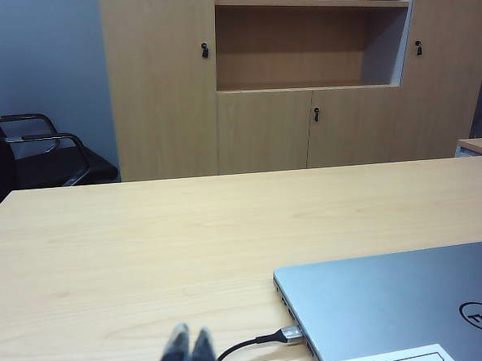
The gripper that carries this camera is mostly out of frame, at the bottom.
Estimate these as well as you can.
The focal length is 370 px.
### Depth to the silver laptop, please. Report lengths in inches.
13.5 inches, roughly.

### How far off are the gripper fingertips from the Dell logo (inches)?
I estimate 13.5 inches.

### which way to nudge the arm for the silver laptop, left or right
My answer: right.

